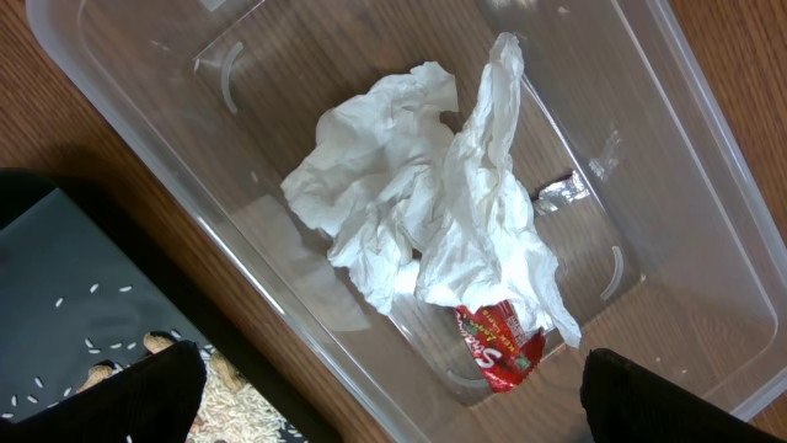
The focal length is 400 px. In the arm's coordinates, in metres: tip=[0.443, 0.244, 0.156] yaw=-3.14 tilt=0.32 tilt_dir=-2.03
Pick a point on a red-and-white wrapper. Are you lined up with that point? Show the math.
Red-and-white wrapper: at (499, 345)
Spot straight below the gripper: (360, 246)
Offset right in the image ≈ 0.075 m
Offset up in the image ≈ -0.053 m
Image right, in the arm's axes = (cos(yaw), sin(yaw)) = (cos(-3.14), sin(-3.14)) = (-1.000, -0.002)
Image up, in the arm's axes = (-sin(yaw), cos(yaw)) = (0.002, -1.000)
Move = offset right × image right + offset up × image up = 0.075 × (-1.000, -0.002) + (-0.053) × (0.002, -1.000) = (-0.075, 0.053) m
Goal = tip + move = (0.443, 0.244) + (-0.075, 0.053) = (0.368, 0.297) m
Length of the move = √((-0.075)² + 0.053²) = 0.092 m
Lined up (within 0.02 m)? 0.092 ≥ 0.02, so no
